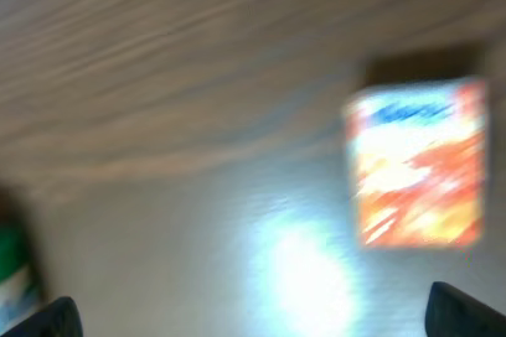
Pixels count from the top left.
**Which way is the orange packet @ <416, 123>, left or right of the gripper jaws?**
right

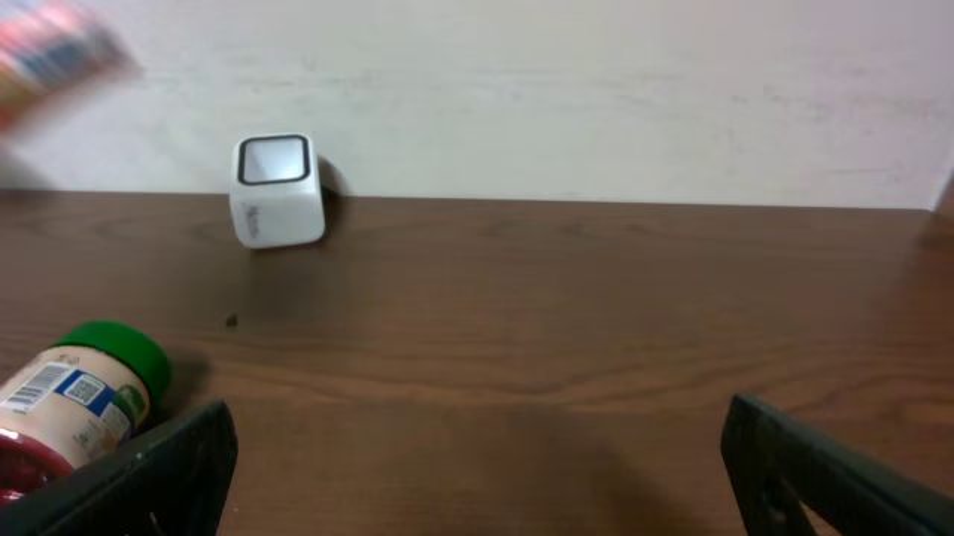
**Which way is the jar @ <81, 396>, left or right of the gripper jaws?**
left

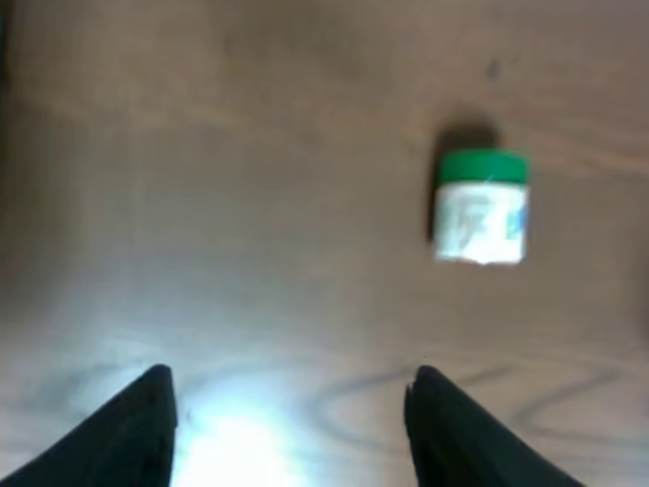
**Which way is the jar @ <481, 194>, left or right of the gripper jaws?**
right

